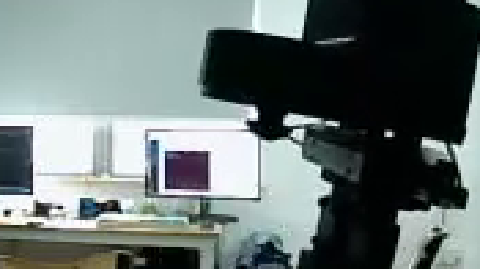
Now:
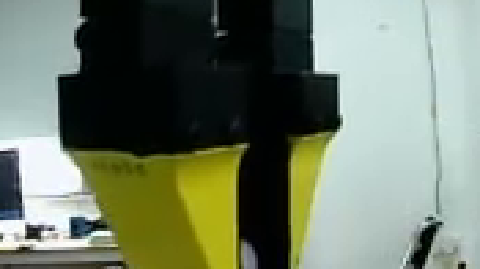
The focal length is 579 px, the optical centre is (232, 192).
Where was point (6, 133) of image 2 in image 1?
[22, 108]
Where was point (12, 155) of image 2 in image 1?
[26, 131]
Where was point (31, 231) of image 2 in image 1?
[40, 209]
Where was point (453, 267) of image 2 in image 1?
out of view
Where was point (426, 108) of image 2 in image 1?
hidden
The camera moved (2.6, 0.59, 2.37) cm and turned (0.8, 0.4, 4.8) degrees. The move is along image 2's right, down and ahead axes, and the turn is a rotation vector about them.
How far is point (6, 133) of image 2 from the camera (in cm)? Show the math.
In image 1: (22, 108)
Lens distortion: too large to triangulate
Depth by eye: about 294.3 cm
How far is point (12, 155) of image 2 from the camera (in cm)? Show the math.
In image 1: (26, 131)
Lens distortion: too large to triangulate
Depth by eye: about 265.2 cm
